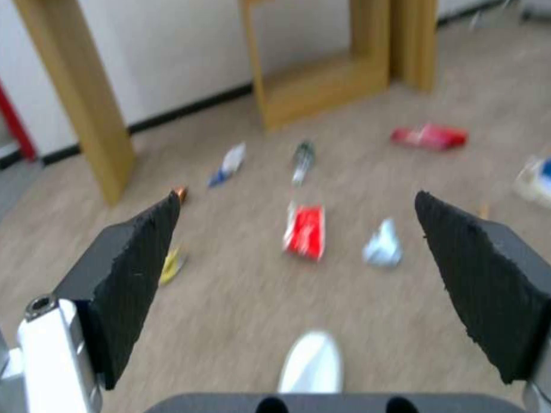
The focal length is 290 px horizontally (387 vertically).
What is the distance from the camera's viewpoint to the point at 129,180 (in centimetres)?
126.0

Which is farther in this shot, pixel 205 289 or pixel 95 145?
pixel 95 145

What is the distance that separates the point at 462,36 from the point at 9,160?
272.7cm

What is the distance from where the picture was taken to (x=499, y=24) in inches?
61.09

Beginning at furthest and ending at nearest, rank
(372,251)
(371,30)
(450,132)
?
1. (371,30)
2. (450,132)
3. (372,251)

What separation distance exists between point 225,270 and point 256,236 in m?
0.119

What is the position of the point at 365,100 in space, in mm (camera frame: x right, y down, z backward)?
(403, -354, -1269)

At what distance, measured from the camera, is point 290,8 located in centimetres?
154.3

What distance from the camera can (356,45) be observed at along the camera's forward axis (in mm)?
1492

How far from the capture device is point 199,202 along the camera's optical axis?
1011mm

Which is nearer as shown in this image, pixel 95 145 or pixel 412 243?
pixel 412 243

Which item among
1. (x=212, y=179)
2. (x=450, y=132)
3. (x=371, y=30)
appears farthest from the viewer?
(x=371, y=30)

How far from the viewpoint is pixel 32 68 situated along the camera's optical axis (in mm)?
1439

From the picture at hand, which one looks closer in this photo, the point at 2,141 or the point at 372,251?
the point at 372,251

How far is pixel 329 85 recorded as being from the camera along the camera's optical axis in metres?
1.270

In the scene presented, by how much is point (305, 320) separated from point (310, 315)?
1.4 cm

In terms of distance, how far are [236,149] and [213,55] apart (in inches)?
26.99

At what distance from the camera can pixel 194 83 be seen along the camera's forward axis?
1614 millimetres

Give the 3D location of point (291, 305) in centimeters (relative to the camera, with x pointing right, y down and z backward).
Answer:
(3.7, 16.8, -64.7)

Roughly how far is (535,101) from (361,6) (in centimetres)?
75.9

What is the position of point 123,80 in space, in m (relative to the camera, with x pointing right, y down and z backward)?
(-0.823, -0.515, -1.549)

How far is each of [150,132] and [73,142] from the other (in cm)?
43.6

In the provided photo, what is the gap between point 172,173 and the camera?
47.71 inches
